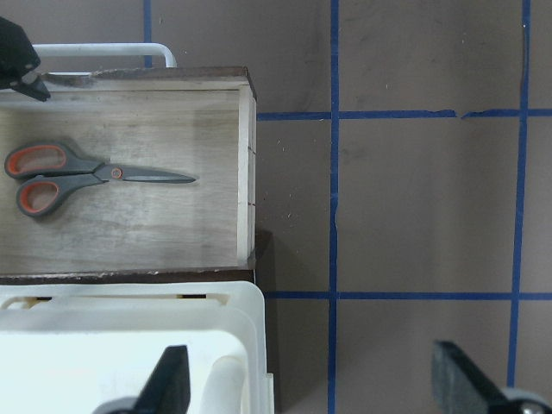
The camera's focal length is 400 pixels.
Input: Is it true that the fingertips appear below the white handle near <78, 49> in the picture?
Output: yes
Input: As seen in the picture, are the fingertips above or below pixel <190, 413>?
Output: above
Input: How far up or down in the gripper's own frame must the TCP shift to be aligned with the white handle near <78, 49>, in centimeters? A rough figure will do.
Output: up: 19 centimeters
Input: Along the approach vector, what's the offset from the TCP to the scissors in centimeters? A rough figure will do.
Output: 26 centimeters
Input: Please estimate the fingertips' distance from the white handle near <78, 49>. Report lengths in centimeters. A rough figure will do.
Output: 37 centimeters
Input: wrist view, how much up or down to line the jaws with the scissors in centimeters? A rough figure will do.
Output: up: 7 centimeters
